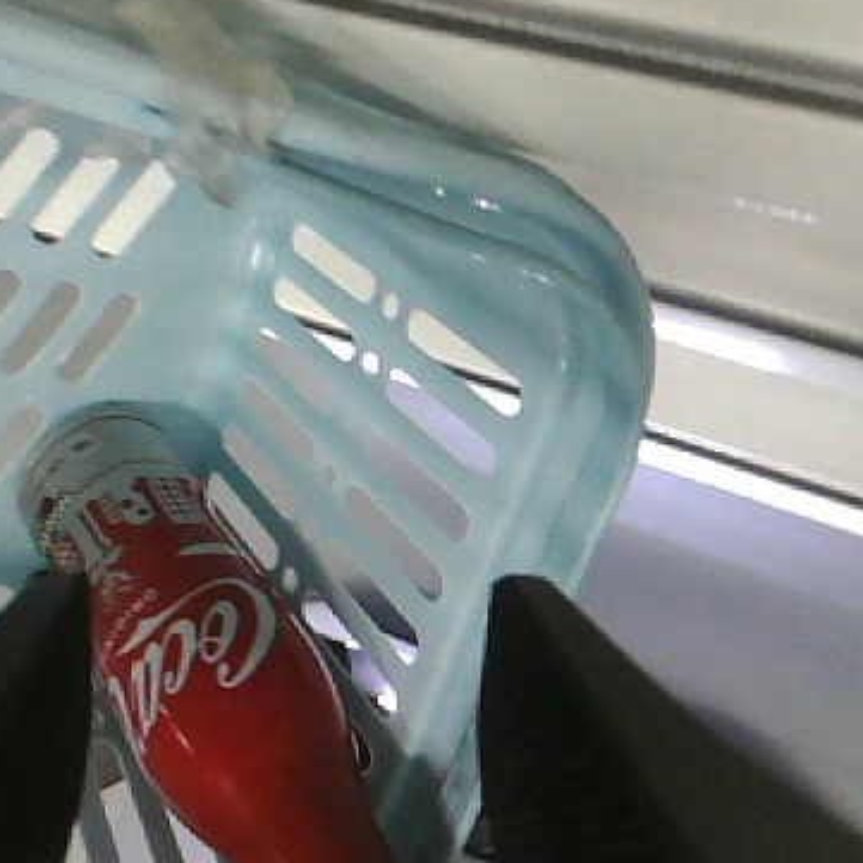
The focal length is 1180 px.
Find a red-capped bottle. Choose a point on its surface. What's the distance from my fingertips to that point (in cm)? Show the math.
Where the fingertips would meet: pixel (291, 657), depth ≈ 12.0 cm
Red-capped bottle: pixel (216, 680), depth ≈ 26.2 cm
Ahead = object depth - fingertip depth = 26.2 - 12.0 = 14.2 cm
Right of the fingertips ≈ -1.7 cm
Down from the fingertips ≈ 4.0 cm
Straight-line distance = sqrt(ahead^2 + right^2 + down^2) = sqrt(14.2^2 + (-1.7)^2 + 4.0^2) = 14.9 cm
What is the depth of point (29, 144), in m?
0.288
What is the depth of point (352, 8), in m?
0.216
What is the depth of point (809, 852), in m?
0.072
